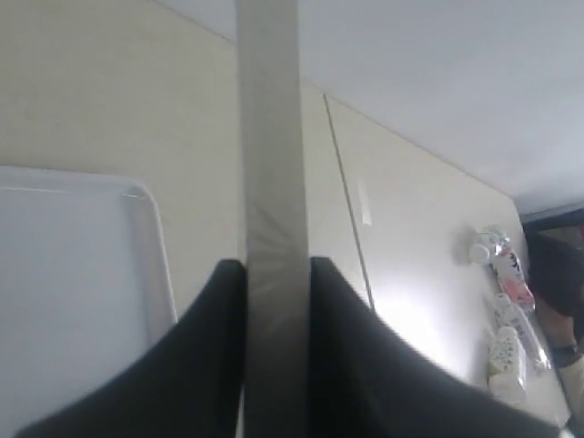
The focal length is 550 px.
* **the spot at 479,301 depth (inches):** 48
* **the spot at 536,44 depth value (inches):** 33
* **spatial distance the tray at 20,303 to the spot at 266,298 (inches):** 12
